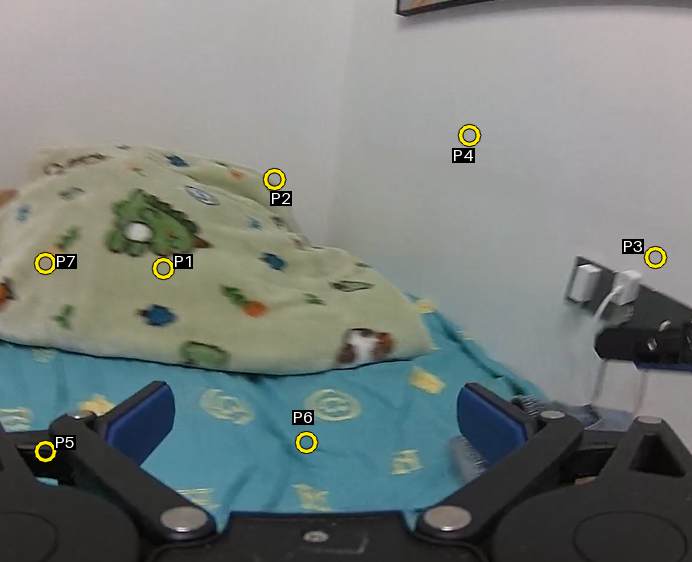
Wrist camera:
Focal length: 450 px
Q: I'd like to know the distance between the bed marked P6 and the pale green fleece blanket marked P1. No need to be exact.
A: 379 millimetres
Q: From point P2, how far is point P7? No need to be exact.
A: 825 millimetres
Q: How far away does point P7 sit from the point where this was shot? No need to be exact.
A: 632 millimetres
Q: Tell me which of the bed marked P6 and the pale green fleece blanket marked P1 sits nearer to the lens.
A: the bed
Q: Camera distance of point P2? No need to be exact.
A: 1350 millimetres
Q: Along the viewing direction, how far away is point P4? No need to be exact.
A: 916 millimetres
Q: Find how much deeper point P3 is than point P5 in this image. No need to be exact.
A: 497 millimetres
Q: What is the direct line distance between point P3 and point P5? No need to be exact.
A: 746 millimetres
